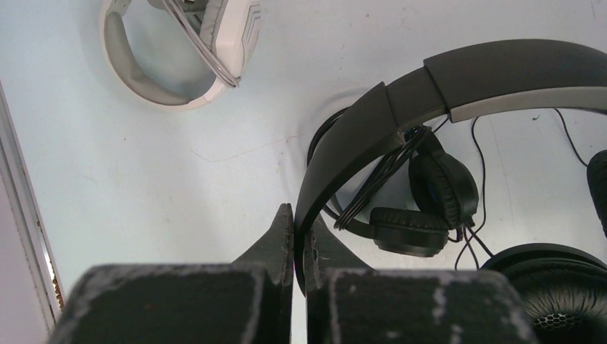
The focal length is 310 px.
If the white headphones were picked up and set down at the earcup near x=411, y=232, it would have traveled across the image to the right.
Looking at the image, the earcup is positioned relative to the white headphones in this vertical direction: down.
